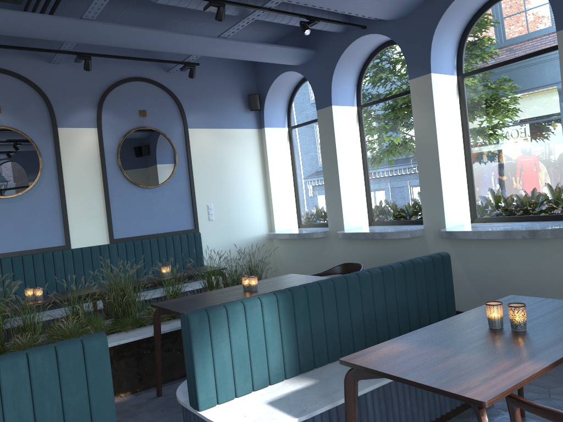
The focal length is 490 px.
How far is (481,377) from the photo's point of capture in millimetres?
1777

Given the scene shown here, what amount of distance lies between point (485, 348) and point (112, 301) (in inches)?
130

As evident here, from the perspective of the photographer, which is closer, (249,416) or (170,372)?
(249,416)

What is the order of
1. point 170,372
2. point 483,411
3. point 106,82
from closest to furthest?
point 483,411, point 170,372, point 106,82

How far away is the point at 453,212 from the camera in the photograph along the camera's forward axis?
5.37 m

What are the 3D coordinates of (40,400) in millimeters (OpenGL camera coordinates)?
(-1007, -795, -2040)

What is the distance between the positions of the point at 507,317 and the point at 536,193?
2.92 meters

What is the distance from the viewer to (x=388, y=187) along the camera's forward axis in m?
6.52

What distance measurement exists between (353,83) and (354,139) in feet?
2.55

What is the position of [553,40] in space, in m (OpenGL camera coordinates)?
(2.62, 1.64, -4.69)

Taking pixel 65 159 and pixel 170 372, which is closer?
pixel 170 372

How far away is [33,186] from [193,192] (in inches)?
83.2

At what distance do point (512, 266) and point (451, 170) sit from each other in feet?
4.09

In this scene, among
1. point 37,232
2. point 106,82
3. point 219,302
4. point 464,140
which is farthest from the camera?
point 106,82

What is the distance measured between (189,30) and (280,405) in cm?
551

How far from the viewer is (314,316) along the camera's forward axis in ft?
9.59

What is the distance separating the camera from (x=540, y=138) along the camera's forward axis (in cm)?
487

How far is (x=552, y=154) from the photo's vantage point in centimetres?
480

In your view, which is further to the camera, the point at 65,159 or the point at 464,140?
the point at 65,159

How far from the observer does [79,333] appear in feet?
13.1

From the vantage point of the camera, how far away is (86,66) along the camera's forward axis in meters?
5.80

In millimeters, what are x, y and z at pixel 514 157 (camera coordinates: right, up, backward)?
(2439, 562, -5108)

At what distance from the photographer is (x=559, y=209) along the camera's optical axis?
4792 mm
